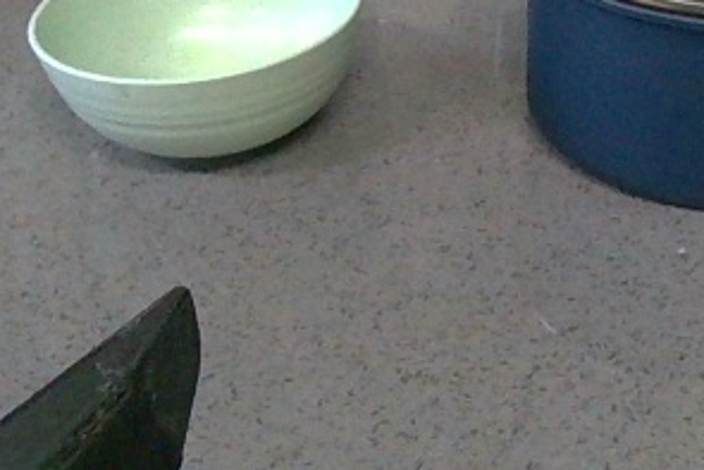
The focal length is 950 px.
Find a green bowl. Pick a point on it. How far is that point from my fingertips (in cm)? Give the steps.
Where the fingertips would meet: pixel (567, 315), depth ~ 10.0 cm
Green bowl: pixel (196, 48), depth ~ 44.5 cm
Ahead = object depth - fingertip depth = 44.5 - 10.0 = 34.5 cm
Right of the fingertips ~ -14.7 cm
Down from the fingertips ~ -4.7 cm
Distance = sqrt(ahead**2 + right**2 + down**2) = sqrt(34.5**2 + (-14.7)**2 + (-4.7)**2) = 37.8 cm
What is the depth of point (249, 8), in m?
0.451
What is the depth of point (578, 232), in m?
0.353
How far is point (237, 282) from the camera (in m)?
0.331
